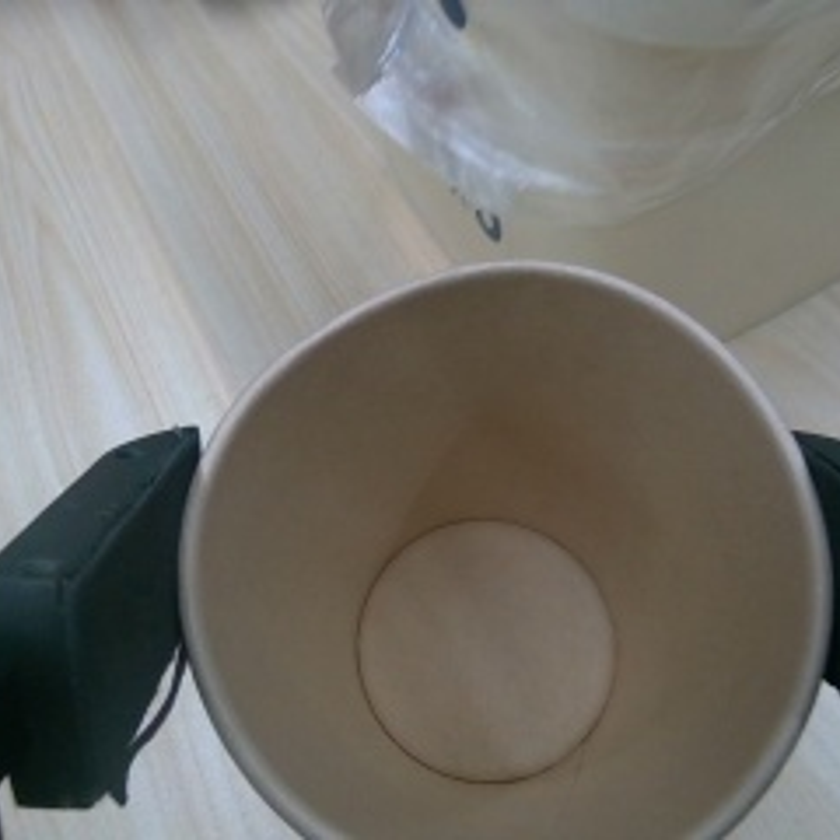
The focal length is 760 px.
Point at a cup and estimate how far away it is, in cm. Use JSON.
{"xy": [498, 579], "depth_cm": 15.2}
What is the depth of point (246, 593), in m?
0.091
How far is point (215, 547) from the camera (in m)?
0.086
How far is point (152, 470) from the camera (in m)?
0.082
